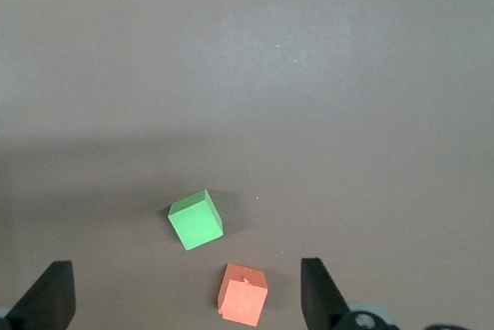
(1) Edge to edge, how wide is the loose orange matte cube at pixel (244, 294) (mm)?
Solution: 71 mm.
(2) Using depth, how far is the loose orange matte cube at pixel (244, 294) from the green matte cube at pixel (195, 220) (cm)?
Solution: 13.4 cm.
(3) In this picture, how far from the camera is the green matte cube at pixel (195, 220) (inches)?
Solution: 22.0 in.
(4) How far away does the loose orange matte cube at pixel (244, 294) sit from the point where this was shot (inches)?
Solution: 22.4 in.
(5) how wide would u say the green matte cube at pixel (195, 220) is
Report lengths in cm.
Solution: 6.7 cm.
